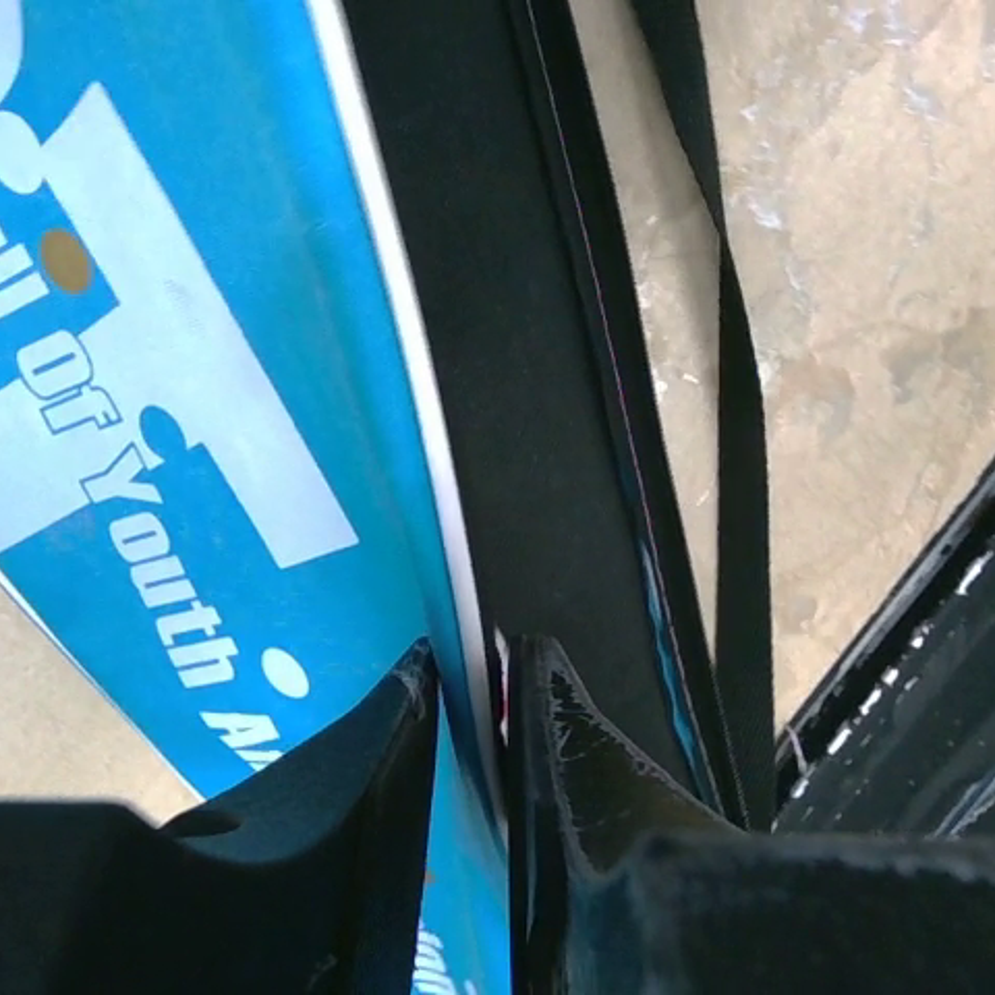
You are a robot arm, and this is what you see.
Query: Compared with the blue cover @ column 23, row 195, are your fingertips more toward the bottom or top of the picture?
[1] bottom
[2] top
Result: 1
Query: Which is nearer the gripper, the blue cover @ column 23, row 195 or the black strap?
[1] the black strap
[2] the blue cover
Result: 2
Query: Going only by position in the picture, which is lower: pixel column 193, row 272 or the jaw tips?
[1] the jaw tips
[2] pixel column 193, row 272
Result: 1
